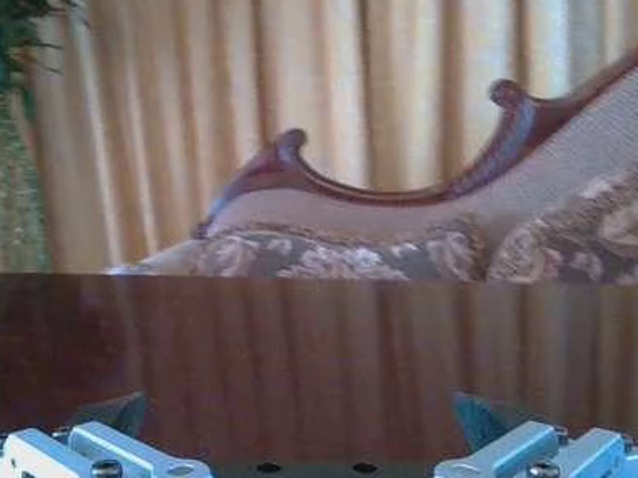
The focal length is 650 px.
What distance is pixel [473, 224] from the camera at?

1.55 metres

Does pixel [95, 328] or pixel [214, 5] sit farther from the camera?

Pixel [214, 5]

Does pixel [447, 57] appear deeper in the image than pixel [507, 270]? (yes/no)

Yes

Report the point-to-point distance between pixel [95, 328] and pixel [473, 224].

1.18 metres

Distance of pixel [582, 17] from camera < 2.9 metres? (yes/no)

Yes

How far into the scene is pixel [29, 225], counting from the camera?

2.10 metres

